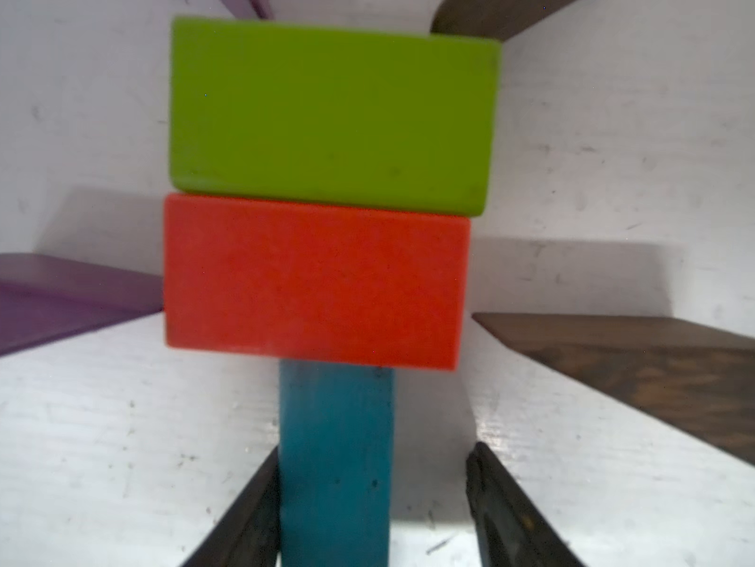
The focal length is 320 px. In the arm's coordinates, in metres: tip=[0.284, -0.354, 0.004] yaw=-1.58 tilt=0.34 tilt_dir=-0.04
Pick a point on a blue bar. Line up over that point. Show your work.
Blue bar: pixel (335, 467)
Where the gripper would land: (377, 457)
Offset right in the picture ≈ -0.011 m
Offset up in the picture ≈ 0.010 m, ignoring height (the point only appears below the landing spot because of the viewpoint)
Picture right, in the arm's axes = (cos(yaw), sin(yaw)) = (cos(-1.58), sin(-1.58)) = (-0.009, -1.000)
Picture up, in the arm's axes = (-sin(yaw), cos(yaw)) = (1.000, -0.009)
Move = offset right · picture right + offset up · picture up = -0.011 · (-0.009, -1.000) + 0.010 · (1.000, -0.009) = (0.010, 0.011) m
New position = tip + move = (0.284, -0.354) + (0.010, 0.011) = (0.294, -0.343) m
Length of the move = √(0.010² + 0.011²) = 0.015 m
Lined up to begin with (within 0.02 m)? 0.015 < 0.02, so yes
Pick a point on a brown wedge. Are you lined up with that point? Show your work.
Brown wedge: pixel (686, 388)
Where the gripper would land: (377, 457)
Offset right in the picture ≈ 0.054 m
Offset up in the picture ≈ 0.036 m
Picture right, in the arm's axes = (cos(yaw), sin(yaw)) = (cos(-1.58), sin(-1.58)) = (-0.009, -1.000)
Picture up, in the arm's axes = (-sin(yaw), cos(yaw)) = (1.000, -0.009)
Move = offset right · picture right + offset up · picture up = 0.054 · (-0.009, -1.000) + 0.036 · (1.000, -0.009) = (0.036, -0.054) m
New position = tip + move = (0.284, -0.354) + (0.036, -0.054) = (0.320, -0.408) m
Length of the move = √(0.036² + (-0.054)²) = 0.065 m
Lined up (within 0.02 m)? 0.065 ≥ 0.02, so no
